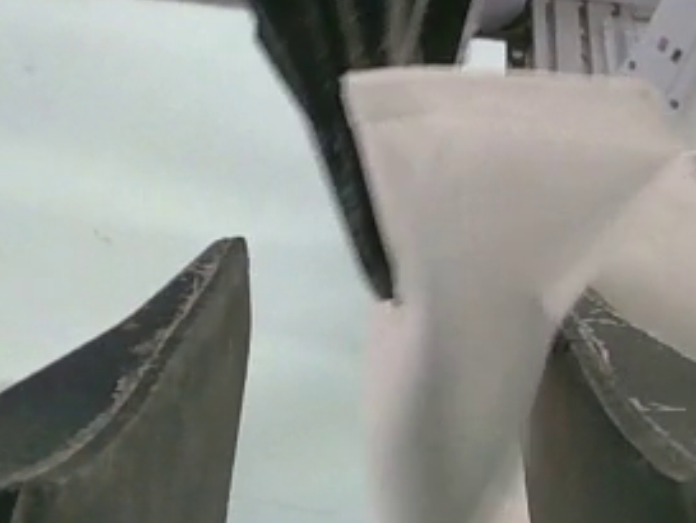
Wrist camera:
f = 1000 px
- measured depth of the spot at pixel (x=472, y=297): 12.8 cm
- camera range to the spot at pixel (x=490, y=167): 12.2 cm
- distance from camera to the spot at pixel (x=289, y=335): 65.2 cm
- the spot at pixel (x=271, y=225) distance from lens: 70.6 cm
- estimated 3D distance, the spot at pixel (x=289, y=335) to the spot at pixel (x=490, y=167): 53.6 cm
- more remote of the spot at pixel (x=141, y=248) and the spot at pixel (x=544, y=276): the spot at pixel (x=141, y=248)
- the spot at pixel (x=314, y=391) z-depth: 62.8 cm
